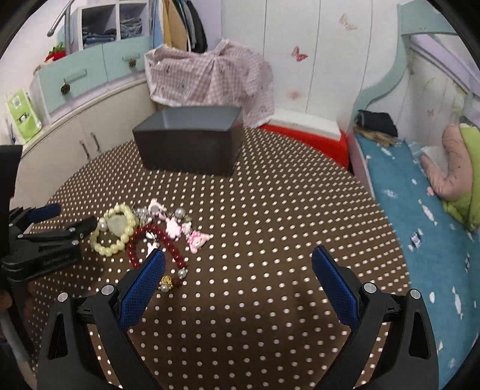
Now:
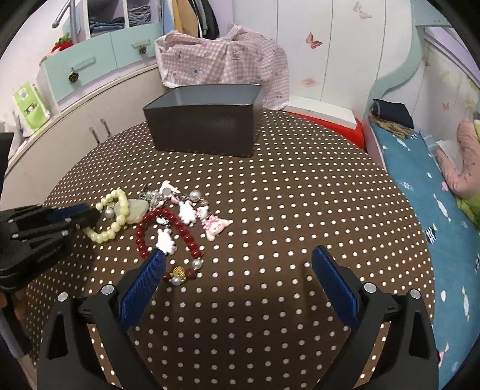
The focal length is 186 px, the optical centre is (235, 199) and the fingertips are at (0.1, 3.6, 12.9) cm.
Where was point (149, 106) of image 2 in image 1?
[138, 128]
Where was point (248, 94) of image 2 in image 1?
[228, 118]
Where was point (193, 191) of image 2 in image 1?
[178, 209]
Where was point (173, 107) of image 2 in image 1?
[160, 131]
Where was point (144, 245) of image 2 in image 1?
[136, 257]
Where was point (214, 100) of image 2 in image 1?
[197, 124]
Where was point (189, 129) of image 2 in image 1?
[175, 151]
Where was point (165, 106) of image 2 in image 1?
[152, 128]
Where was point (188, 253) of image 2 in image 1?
[174, 264]
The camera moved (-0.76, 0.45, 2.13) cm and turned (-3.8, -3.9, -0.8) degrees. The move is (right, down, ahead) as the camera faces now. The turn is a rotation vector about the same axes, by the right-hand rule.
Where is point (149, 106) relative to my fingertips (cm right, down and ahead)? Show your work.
Same point in image 1: (138, 128)
Lens distortion: too large to triangulate
Depth by eye ≈ 20.3 cm
Right of the camera ≈ -11.4 cm
Down from the camera ≈ -12.3 cm
From the fingertips = (right, down, depth) - fingertips = (-11.4, -12.3, 20.3) - (0.1, 3.6, 12.9) = (-11.5, -15.9, 7.4) cm
Between the fingers? no
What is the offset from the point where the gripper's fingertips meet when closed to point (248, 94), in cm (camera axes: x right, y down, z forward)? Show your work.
Same point in image 1: (228, 118)
Lens distortion: too large to triangulate
Depth by eye ≈ 20.3 cm
Right of the camera ≈ 1.6 cm
Down from the camera ≈ -13.1 cm
From the fingertips = (right, down, depth) - fingertips = (1.6, -13.1, 20.3) - (0.1, 3.6, 12.9) = (1.5, -16.7, 7.4) cm
Between the fingers? no
